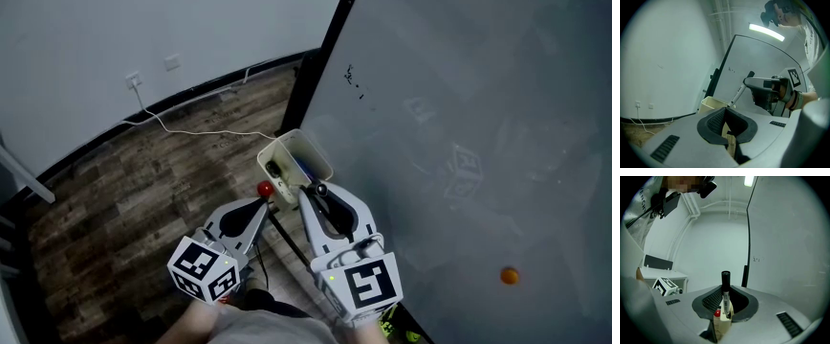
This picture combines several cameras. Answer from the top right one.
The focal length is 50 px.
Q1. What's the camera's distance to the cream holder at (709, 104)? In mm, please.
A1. Close to 195 mm.

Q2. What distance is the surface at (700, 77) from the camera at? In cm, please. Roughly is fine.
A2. It's about 162 cm away.

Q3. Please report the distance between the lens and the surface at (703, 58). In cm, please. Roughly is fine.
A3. I'd say 149 cm.

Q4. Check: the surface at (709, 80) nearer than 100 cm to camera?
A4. No

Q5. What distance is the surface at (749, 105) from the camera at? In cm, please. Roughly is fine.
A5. 24 cm.

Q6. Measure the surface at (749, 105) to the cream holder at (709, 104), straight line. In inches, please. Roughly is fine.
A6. Best guess: 8 in.

